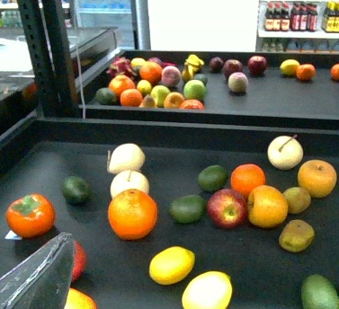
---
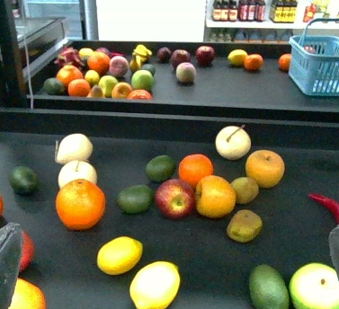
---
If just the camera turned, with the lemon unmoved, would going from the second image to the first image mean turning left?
yes

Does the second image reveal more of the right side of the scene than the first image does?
yes

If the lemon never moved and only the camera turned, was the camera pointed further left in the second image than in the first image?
no

